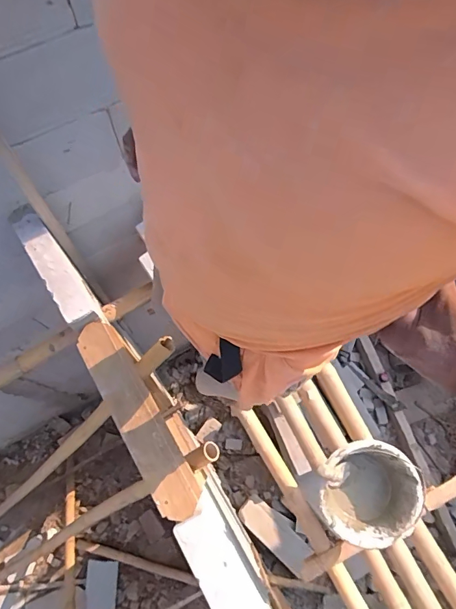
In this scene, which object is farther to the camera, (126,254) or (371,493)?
(126,254)

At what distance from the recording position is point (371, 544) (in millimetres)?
1074

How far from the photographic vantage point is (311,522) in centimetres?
125.0

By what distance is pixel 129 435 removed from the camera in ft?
3.424

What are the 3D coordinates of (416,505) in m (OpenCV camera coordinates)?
(0.491, 0.523, 1.060)

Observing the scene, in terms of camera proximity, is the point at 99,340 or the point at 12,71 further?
the point at 99,340

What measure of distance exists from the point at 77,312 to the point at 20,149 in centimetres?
42.0

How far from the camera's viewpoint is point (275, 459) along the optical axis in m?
1.302

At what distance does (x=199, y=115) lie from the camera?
0.644 feet

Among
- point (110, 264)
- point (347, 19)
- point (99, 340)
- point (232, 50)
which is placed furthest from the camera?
point (110, 264)

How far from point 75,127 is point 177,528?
1022 millimetres

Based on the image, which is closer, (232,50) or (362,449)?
(232,50)

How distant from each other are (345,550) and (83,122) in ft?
4.604

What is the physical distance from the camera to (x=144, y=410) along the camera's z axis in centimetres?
106.2

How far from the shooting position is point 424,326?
12.29 inches

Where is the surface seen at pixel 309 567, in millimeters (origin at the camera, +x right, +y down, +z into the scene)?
(240, 775, 1201)

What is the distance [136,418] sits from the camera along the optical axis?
104.5 cm

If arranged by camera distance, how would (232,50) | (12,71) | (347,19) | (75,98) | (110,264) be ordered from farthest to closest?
(110,264), (75,98), (12,71), (232,50), (347,19)

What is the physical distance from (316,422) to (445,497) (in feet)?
1.476

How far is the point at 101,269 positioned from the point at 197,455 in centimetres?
80.5

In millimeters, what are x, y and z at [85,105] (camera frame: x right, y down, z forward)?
(-360, -501, 1027)

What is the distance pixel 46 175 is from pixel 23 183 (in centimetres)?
6.1

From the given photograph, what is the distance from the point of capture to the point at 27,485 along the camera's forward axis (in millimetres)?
2230
